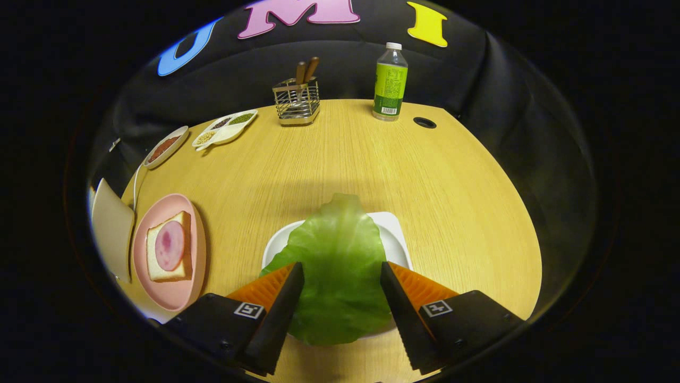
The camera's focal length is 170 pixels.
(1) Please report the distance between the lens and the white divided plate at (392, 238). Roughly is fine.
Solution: The white divided plate at (392, 238) is at a depth of 159mm.
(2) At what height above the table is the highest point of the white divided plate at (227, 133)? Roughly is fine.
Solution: The top of the white divided plate at (227, 133) is 19mm above the table.
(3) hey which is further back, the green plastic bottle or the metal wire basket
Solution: For the green plastic bottle versus the metal wire basket, the deeper object is the metal wire basket.
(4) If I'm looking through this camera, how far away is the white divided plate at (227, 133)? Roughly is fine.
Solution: The white divided plate at (227, 133) is at a depth of 306mm.
